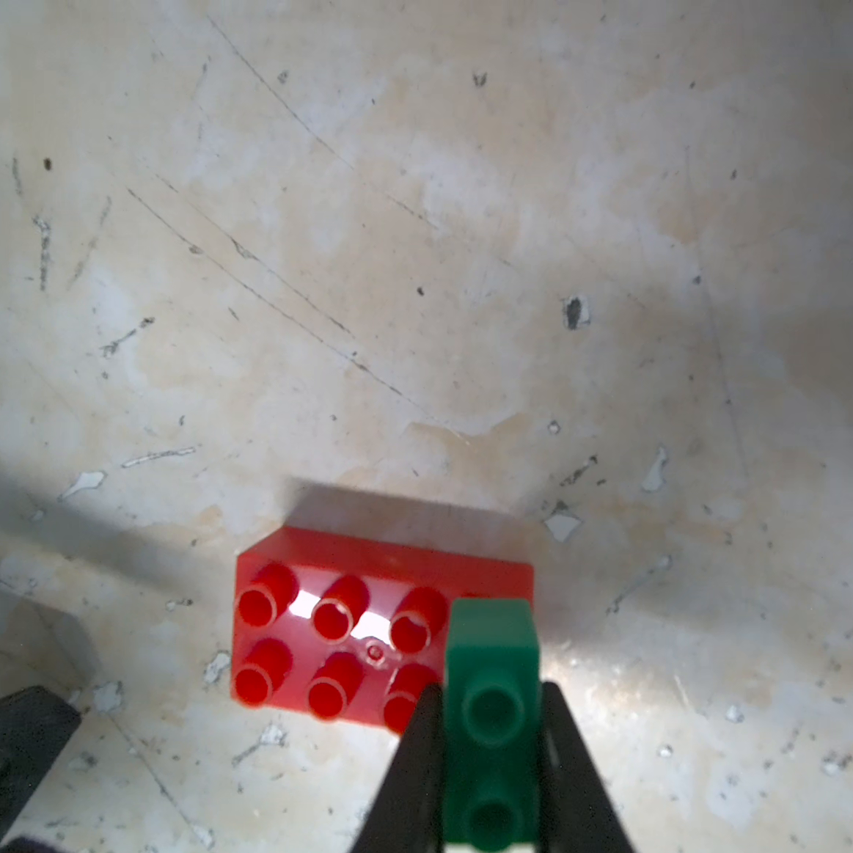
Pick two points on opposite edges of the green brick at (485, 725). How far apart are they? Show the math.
Physical span ≈ 1.5 cm
Opposite edges: (444, 725), (540, 726)
Span in the image = √((540 - 444)² + (726 - 725)²) = 96 px
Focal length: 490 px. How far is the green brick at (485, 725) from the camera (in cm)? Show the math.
Distance = focal length · physical span / span in the image = 490 · 1.5 / 96 = 7.7 cm
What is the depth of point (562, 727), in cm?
7.9
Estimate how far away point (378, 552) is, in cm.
10.8
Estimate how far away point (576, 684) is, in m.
0.12
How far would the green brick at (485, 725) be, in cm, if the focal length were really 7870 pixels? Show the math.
Distance = focal length · physical span / span in the image = 7870 · 1.5 / 96 = 123.0 cm
